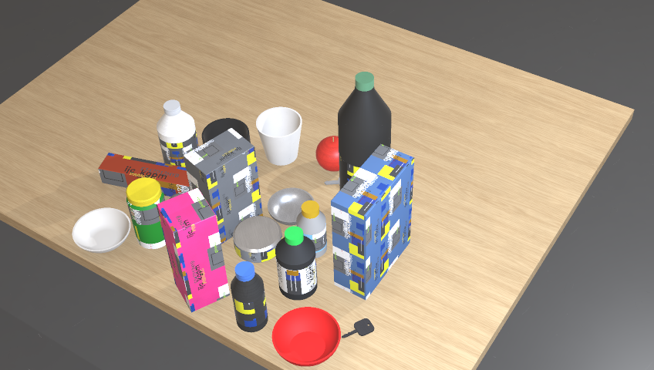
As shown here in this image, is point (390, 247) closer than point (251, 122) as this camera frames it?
Yes

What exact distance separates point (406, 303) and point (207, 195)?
37.8 cm

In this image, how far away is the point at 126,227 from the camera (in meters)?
1.625

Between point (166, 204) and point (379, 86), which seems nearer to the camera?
point (166, 204)

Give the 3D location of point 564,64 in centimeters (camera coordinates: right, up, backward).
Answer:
(80.8, 41.1, -311.6)

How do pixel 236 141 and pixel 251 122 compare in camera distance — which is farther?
pixel 251 122

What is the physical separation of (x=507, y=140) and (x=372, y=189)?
47.4 centimetres

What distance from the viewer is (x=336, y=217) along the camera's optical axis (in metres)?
1.415

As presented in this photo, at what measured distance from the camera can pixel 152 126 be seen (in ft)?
6.036

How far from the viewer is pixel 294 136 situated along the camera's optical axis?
5.561 ft

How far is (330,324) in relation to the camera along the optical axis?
1.460m

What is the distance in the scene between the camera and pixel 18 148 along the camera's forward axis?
1807mm

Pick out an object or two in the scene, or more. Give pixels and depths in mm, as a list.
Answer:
- key [361, 327]: 1478 mm
- bowl [102, 230]: 1643 mm

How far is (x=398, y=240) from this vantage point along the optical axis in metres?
1.544

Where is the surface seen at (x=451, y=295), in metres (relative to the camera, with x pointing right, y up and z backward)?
(0.207, -0.184, -1.521)

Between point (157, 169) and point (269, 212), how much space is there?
235mm

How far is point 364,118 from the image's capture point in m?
1.456

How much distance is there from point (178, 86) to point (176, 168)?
29.1 cm
